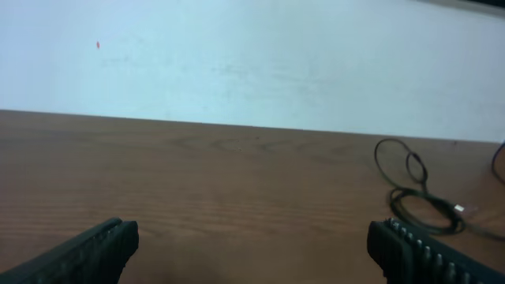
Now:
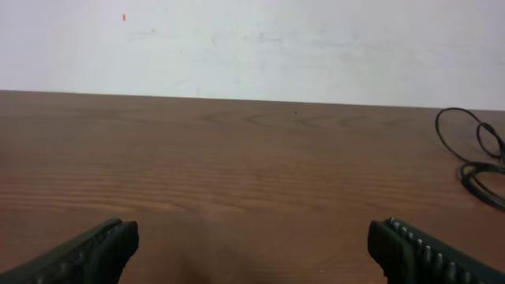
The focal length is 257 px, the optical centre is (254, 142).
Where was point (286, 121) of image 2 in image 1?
[249, 146]
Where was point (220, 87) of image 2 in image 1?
[189, 112]
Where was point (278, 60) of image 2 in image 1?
[243, 90]
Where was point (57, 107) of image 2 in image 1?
[22, 127]
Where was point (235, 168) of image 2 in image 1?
[200, 194]
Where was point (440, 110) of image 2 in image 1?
[379, 140]
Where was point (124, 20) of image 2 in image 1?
[98, 47]
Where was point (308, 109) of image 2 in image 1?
[269, 134]
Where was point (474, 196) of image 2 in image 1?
[397, 218]
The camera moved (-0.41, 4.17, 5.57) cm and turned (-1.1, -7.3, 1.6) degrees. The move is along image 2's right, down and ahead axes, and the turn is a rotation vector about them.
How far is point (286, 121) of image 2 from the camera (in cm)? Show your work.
Match in image 1: (249, 146)
Lens distortion: small
With the camera's turn undone = (249, 146) rotated by (1.1, 7.3, -1.6) degrees = (282, 141)
Shift in y = 141 - 121 = 20 px
Pixels from centre = 141 - 142 = -1 px
Depth = (focal length · move down - pixels from centre · move ahead) / shift = (257 · 4.17 - (-1) · 5.57) / 20 = (1071.69 - (-5.57)) / 20 = 1077.26 / 20 = 53.9 cm
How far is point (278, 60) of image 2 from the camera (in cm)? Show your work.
Match in image 1: (243, 90)
Lens distortion: small
With the camera's turn undone = (243, 90) rotated by (1.1, 7.3, -1.6) degrees = (274, 85)
Shift in y = 85 - 60 = 25 px
Pixels from centre = 85 - 142 = -57 px
Depth = (focal length · move down - pixels from centre · move ahead) / shift = (257 · 4.17 - (-57) · 5.57) / 25 = (1071.69 - (-317.49)) / 25 = 1389.18 / 25 = 55.6 cm
